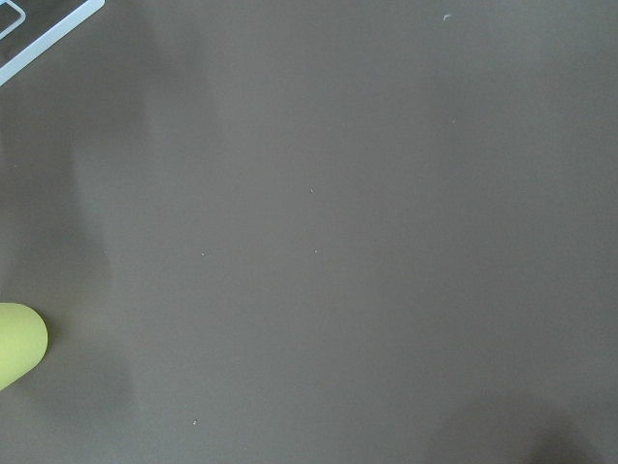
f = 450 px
Question: What's the z-distance of the spot at [476, 171] from the camera? Answer in inches.
Answer: 14.0 inches

Question: What's the length of the vector from the spot at [113, 288] to the spot at [476, 171]? Answer in inches.
Answer: 11.9 inches

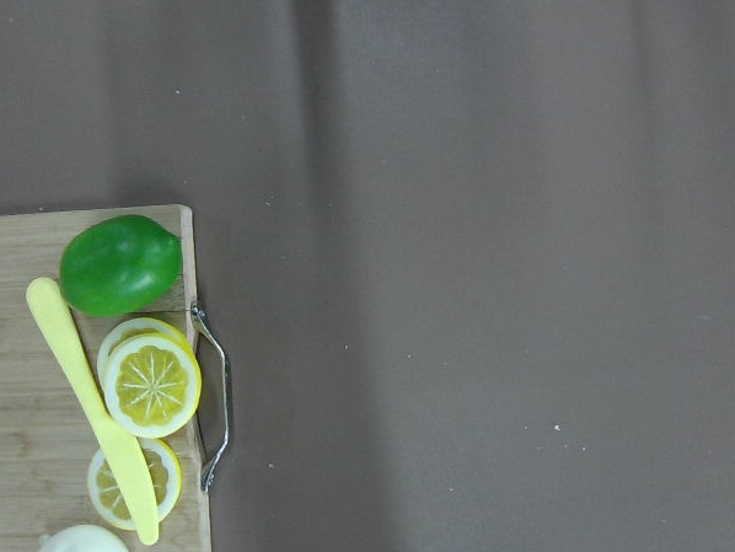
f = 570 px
Question: What's the z-distance of the spot at [241, 376] from the camera? Answer in inches.
Answer: 14.1 inches

Question: What's the length of the vector from the spot at [557, 394] to the spot at [419, 12]? Answer in inches.
Answer: 9.7 inches

